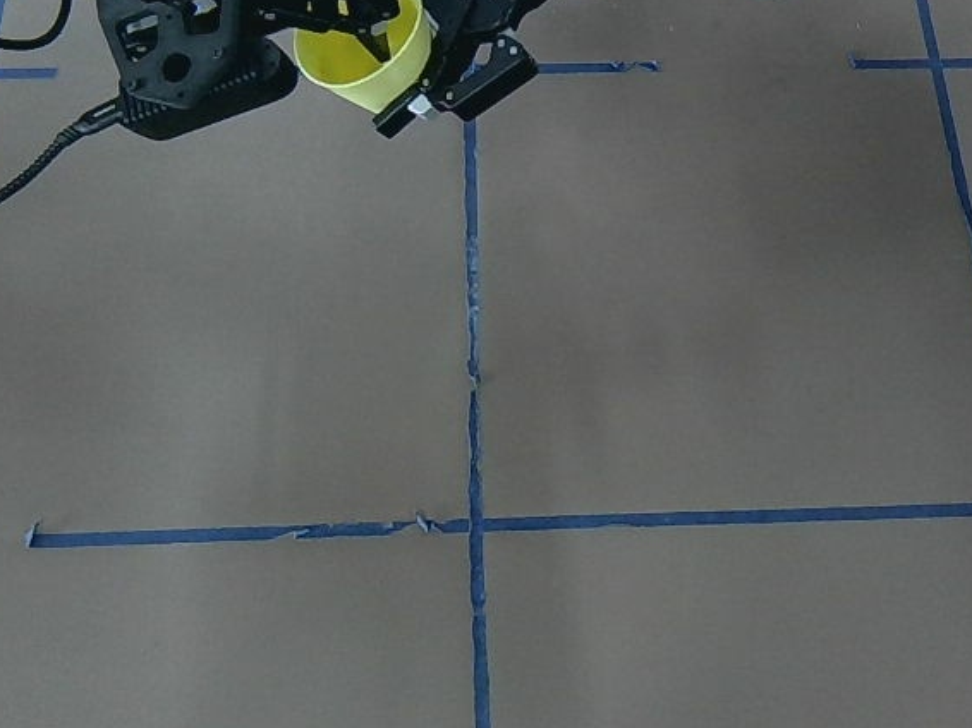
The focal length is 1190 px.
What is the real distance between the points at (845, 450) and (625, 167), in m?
0.289
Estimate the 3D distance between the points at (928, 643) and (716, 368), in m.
0.245
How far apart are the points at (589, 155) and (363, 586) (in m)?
0.394
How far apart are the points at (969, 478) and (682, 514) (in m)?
0.215
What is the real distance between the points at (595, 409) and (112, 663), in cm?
37.3
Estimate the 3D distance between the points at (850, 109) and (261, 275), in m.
0.506
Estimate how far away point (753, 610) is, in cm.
81.7
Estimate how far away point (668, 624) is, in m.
0.811
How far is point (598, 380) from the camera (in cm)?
88.8
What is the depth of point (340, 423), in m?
0.860
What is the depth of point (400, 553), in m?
0.822
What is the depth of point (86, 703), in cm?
77.7
